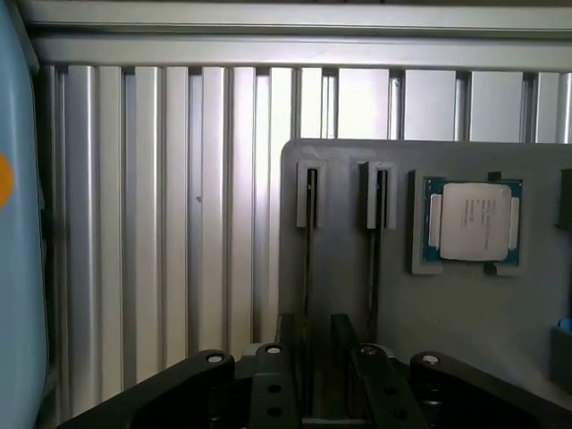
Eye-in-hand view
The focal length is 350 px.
Prompt: how wide is the processor chip @ (475,210), more than 3.4 inches?
A) Yes
B) No
Response: B

Prompt: At what distance from the camera does the processor chip @ (475,210) appear?
A) 7.4 inches
B) 0.9 inches
C) 3.7 inches
D) 1.8 inches
Response: A

